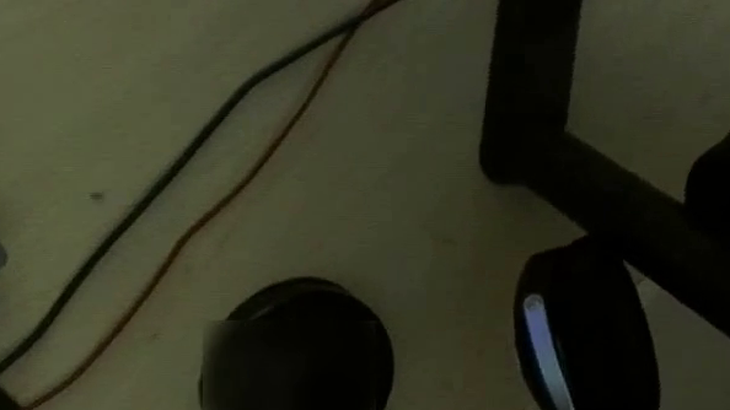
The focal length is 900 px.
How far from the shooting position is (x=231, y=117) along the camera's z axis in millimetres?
485

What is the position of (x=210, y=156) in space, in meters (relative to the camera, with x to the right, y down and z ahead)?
(-0.082, -0.025, 0.483)

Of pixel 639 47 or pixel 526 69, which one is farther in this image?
pixel 639 47

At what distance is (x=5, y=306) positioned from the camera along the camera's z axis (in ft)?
1.469

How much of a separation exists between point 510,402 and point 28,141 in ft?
1.193

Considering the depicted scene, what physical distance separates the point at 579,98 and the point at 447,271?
143mm

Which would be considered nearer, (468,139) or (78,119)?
(78,119)

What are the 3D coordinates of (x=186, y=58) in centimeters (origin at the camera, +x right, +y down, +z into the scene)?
(-9.1, -7.4, 46.7)

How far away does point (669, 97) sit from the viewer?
2.076ft

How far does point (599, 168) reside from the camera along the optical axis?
19.57 inches

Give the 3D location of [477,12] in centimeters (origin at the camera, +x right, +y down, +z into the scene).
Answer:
(6.6, -11.3, 54.3)

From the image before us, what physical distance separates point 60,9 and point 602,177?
0.288 metres

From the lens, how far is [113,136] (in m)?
0.457

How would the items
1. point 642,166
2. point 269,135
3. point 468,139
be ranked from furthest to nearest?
point 642,166 → point 468,139 → point 269,135

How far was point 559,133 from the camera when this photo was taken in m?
0.536

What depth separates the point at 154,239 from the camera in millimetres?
477

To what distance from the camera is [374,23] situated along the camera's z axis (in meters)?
0.513

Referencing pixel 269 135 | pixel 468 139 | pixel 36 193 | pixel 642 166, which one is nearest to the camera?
pixel 36 193

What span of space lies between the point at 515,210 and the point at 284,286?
167mm

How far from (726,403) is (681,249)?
35.3 cm

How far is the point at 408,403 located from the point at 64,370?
0.729ft

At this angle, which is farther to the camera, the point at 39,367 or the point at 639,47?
the point at 639,47

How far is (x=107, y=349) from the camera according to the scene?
1.566 feet
